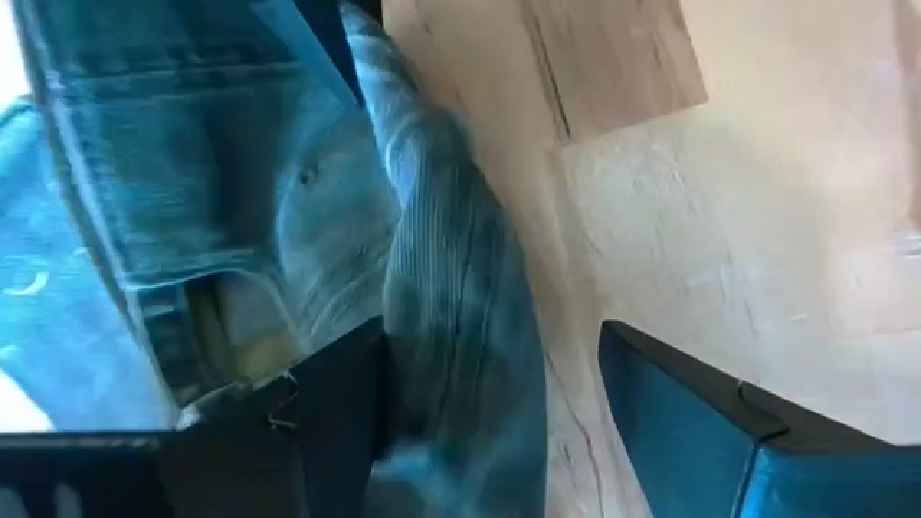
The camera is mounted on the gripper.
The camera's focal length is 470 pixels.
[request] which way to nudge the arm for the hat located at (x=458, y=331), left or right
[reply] Left
